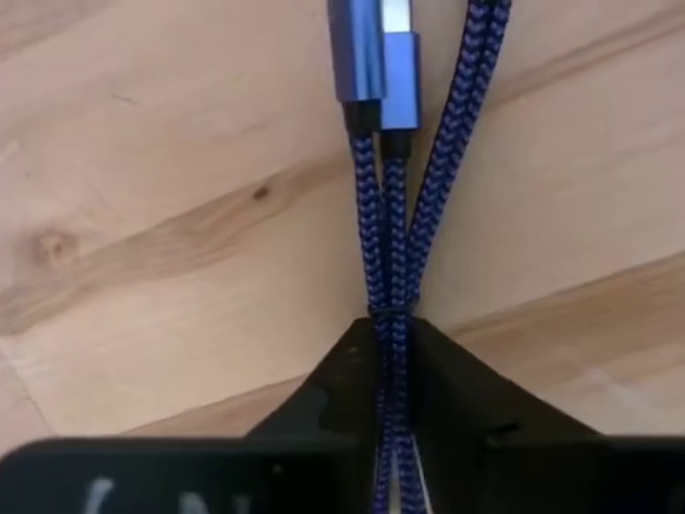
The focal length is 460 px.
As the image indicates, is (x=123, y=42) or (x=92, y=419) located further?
(x=92, y=419)

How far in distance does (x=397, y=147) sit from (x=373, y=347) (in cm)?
3.8

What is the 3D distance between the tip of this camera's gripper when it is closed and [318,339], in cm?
1.6

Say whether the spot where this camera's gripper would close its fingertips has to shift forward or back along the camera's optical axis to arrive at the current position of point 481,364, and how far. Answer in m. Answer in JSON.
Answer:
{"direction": "back", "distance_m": 0.032}

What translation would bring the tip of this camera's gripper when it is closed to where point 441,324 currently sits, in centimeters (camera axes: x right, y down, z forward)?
(1.3, -0.5, -0.4)

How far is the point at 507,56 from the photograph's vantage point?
0.289ft

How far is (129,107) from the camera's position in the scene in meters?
0.102

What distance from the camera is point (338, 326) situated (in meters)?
0.109

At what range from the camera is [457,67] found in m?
0.083

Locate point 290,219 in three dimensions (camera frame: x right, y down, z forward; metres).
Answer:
(-0.012, -0.008, 0.104)

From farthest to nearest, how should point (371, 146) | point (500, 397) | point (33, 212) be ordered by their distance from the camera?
point (33, 212)
point (371, 146)
point (500, 397)

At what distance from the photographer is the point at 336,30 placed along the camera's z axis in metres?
0.083

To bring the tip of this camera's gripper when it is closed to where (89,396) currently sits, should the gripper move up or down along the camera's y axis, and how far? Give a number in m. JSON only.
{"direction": "down", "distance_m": 0.018}

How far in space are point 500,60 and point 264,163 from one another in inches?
2.04

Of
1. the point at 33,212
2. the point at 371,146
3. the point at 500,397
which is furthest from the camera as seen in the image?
the point at 33,212

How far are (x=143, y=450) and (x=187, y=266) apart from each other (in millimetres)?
80

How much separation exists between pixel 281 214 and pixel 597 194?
0.216 feet

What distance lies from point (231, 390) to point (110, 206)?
0.178 feet

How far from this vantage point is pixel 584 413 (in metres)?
0.106

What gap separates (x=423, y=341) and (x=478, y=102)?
4.6 cm

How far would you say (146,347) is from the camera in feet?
0.390

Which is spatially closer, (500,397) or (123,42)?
(500,397)

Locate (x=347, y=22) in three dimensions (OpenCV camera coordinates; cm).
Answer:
(0.1, -4.1, 8.1)

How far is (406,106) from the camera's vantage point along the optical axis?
0.275 feet

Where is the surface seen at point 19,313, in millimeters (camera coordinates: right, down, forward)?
(-86, 15, 122)

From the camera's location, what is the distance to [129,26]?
0.097m

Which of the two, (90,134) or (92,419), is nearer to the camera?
(90,134)
